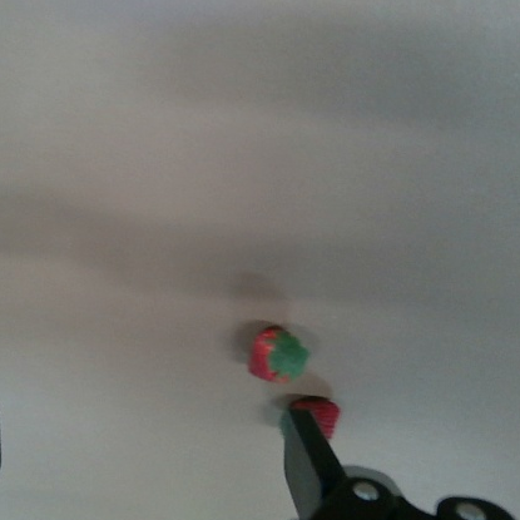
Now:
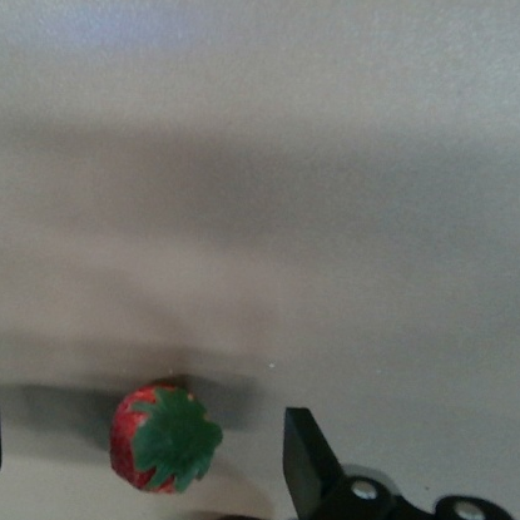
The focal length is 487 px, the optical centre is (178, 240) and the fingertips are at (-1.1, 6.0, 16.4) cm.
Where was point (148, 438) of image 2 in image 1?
[275, 357]
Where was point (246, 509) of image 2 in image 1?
[317, 392]
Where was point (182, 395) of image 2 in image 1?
[287, 334]
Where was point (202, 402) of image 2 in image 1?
[297, 338]
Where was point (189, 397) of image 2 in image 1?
[293, 336]
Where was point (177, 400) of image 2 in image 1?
[287, 338]
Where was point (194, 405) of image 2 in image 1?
[294, 339]
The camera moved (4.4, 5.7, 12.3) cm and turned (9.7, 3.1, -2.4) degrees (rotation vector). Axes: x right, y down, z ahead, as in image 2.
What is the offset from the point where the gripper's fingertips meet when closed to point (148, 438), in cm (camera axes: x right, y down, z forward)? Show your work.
Match in image 1: (275, 357)
Lens distortion: small
Without the rotation = (275, 357) rotated by (-9.7, -3.1, 2.4) degrees = (246, 451)
Parallax in x = 246 − 148 = 98 px
Pixels from centre = 246 − 178 = 68 px
Depth = (focal length × move right − pixels from centre × move ahead) / parallax = (487 × 4.4 − 68 × 12.3) / 98 = (2142.8 − 836.4) / 98 = 1306.4 / 98 = 13.3 cm
Right of the camera = (x − centre x) × depth / focal length = (148 − 178) × 13.3 / 487 = -0.8 cm
Down from the camera = (y − centre y) × depth / focal length = (438 − 240) × 13.3 / 487 = 5.4 cm
Offset = (right, down, depth) − fingertips = (-0.8, 5.4, 13.3) − (-1.1, 6.0, 16.4) = (0.3, -0.6, -3.1) cm
If I closed now, would that point be between the fingertips? maybe
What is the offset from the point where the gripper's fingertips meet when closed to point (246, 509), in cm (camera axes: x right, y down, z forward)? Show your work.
Match in image 1: (317, 392)
Lens distortion: small
Without the rotation = (317, 392) rotated by (-9.7, -3.1, 2.4) degrees = (289, 491)
Parallax in x = 289 − 246 = 43 px
Pixels from centre = 289 − 178 = 111 px
Depth = (focal length × move right − pixels from centre × move ahead) / parallax = (487 × 4.4 − 111 × 12.3) / 43 = (2142.8 − 1365.3) / 43 = 777.5 / 43 = 18.1 cm
Right of the camera = (x − centre x) × depth / focal length = (246 − 178) × 18.1 / 487 = 2.5 cm
Down from the camera = (y − centre y) × depth / focal length = (509 − 240) × 18.1 / 487 = 10.0 cm
Offset = (right, down, depth) − fingertips = (2.5, 10.0, 18.1) − (-1.1, 6.0, 16.4) = (3.6, 4.0, 1.7) cm
If I closed now, would that point be between the fingertips? no
